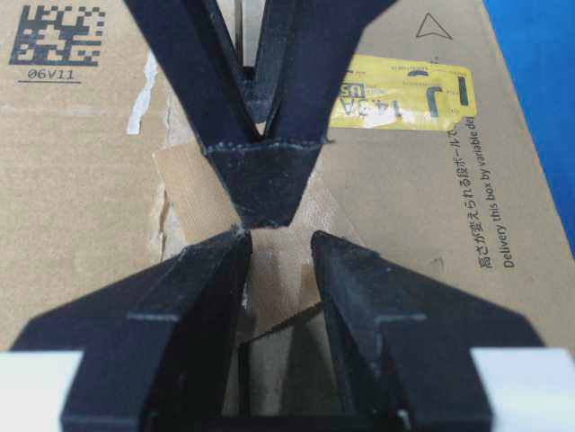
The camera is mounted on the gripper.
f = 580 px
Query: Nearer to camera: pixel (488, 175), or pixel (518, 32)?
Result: pixel (488, 175)
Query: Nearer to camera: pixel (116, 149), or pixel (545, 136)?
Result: pixel (116, 149)
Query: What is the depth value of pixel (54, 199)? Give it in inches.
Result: 6.9 in
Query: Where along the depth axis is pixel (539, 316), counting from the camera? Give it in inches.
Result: 6.8 in
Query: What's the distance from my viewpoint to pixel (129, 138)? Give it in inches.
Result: 7.4 in
